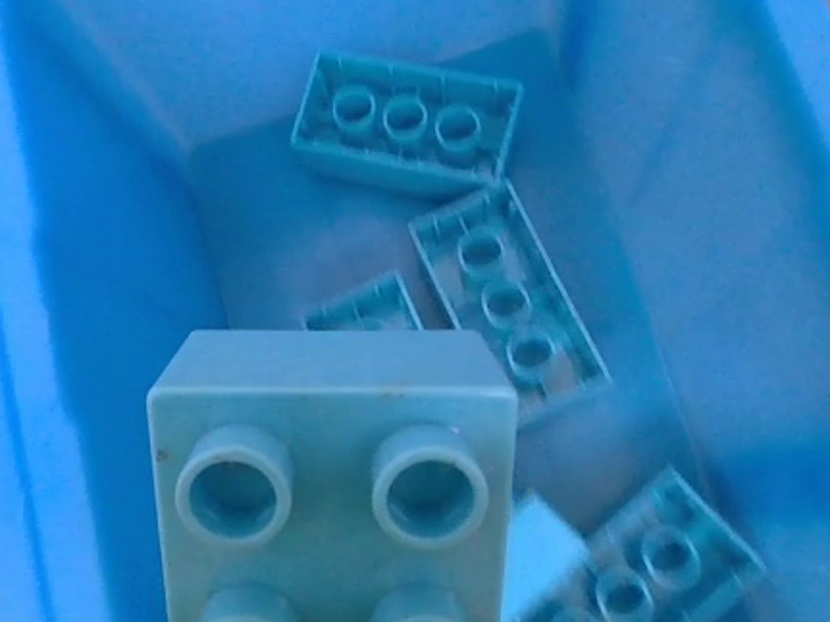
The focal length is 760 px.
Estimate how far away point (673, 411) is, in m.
0.22
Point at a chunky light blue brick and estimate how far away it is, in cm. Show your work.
Location: (336, 466)
Endpoints: (168, 596), (499, 596)
Apparent size = 499 − 168 = 331 px
Physical size ≈ 3.1 cm
Depth = focal length × physical size / apparent size = 760 × 3.1 / 331 = 7.1 cm
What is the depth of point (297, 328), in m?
0.24
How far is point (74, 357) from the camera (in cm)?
13.6
